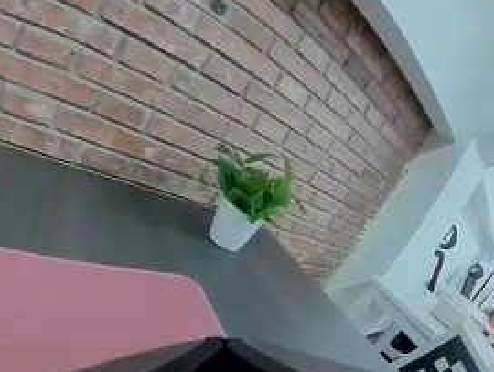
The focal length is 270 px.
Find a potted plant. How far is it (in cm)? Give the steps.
Location: (257, 198)
Opposite edges: (223, 196), (294, 198)
Apparent size = sqrt((294 - 223)^2 + (198 - 196)^2) = 71 px
True size ≈ 14.3 cm
Depth = focal length * true size / apparent size = 270 * 14.3 / 71 = 54.4 cm
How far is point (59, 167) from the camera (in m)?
0.51
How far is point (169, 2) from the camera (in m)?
0.47
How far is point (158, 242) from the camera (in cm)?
47.2
